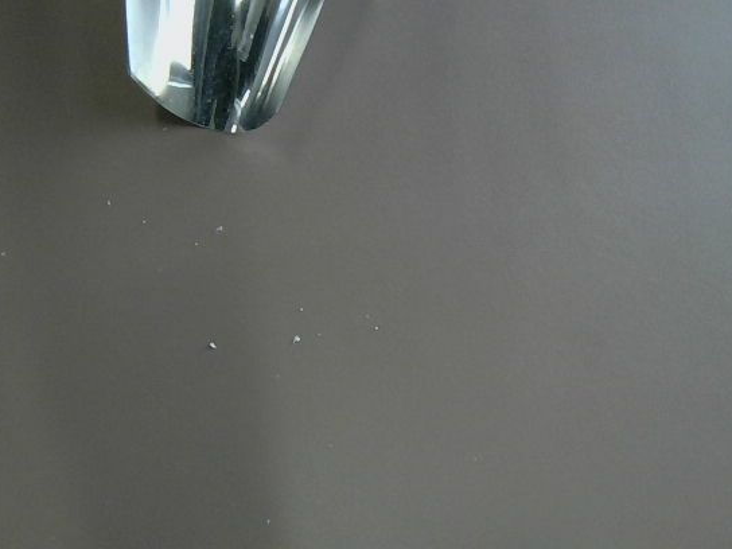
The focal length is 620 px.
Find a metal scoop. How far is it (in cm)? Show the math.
Location: (233, 10)
Endpoints: (125, 18), (318, 18)
Span in pixels = 318 - 125 = 193 px
Real span ≈ 8.3 cm
Distance = focal length * real span / span in pixels = 620 * 8.3 / 193 = 26.7 cm
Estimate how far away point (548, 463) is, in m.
0.30
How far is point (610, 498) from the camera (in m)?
0.30
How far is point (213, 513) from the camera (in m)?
0.29
